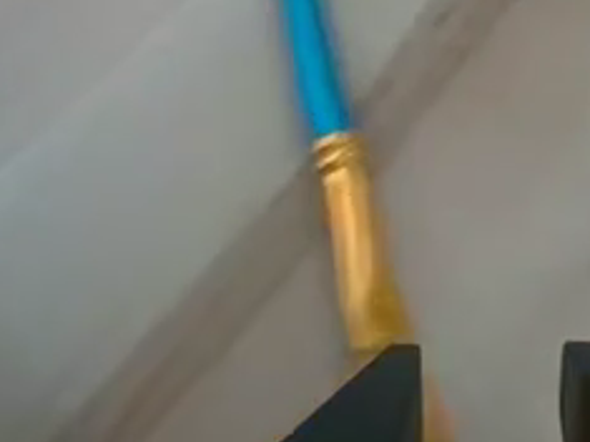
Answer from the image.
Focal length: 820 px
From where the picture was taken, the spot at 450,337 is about 13.4 centimeters away.
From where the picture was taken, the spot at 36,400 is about 13.6 centimeters away.
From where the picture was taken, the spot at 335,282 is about 14.0 centimeters away.
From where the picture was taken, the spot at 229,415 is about 13.2 centimeters away.
